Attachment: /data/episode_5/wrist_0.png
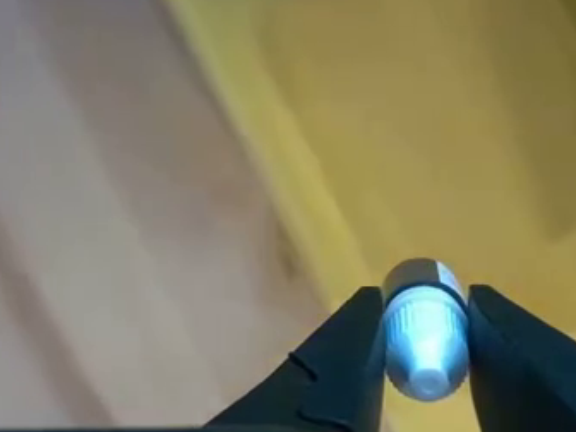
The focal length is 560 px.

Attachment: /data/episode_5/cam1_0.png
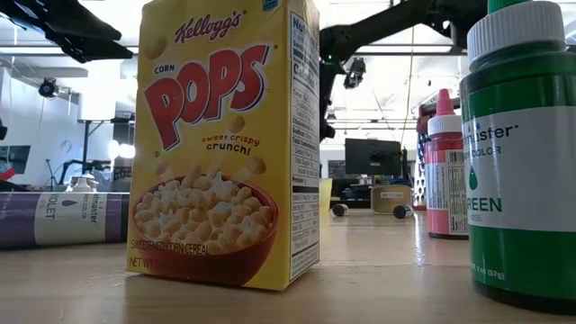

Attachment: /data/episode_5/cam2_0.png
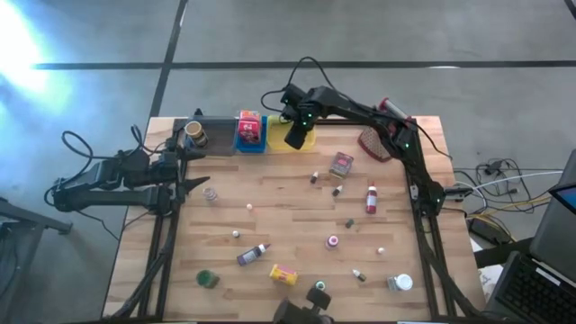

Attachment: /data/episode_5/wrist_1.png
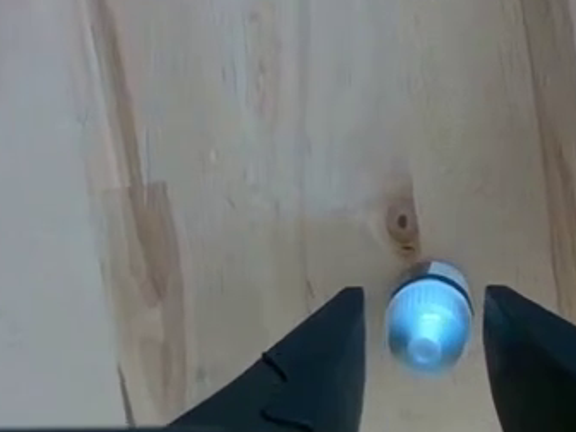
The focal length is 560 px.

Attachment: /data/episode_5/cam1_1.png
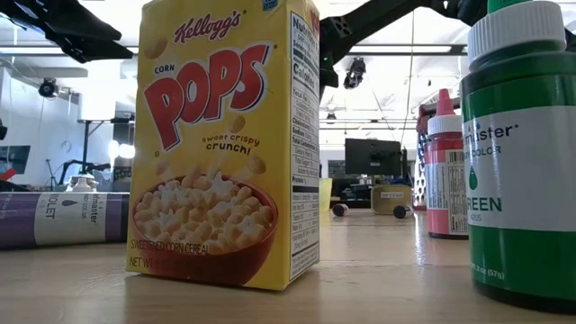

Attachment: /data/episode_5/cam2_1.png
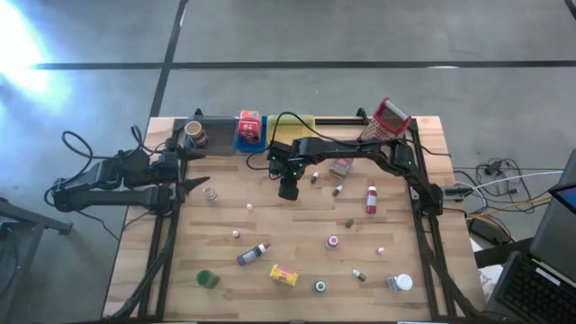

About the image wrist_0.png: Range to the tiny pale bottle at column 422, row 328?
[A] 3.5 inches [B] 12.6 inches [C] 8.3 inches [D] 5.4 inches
A
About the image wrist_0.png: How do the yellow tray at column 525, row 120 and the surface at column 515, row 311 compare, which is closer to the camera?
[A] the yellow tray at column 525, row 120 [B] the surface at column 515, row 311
B
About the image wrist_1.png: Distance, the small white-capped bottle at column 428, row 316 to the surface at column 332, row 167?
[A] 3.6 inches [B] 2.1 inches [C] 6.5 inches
B
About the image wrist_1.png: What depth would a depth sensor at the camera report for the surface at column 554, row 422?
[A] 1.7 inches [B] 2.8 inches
B
